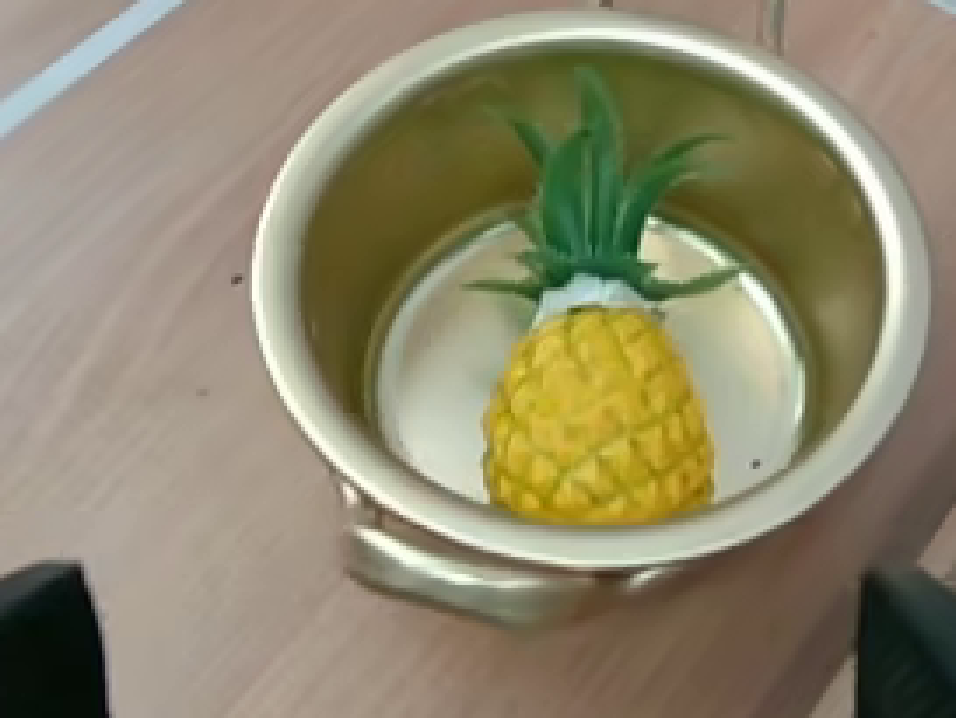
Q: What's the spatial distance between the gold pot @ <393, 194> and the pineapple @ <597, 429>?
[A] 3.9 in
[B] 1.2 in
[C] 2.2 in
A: A
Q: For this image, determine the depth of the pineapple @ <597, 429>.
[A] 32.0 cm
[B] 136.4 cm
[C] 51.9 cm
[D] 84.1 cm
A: A
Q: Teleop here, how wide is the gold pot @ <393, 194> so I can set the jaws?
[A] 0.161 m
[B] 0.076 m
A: A
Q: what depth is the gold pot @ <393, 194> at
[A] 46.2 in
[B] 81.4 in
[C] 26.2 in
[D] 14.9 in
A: D
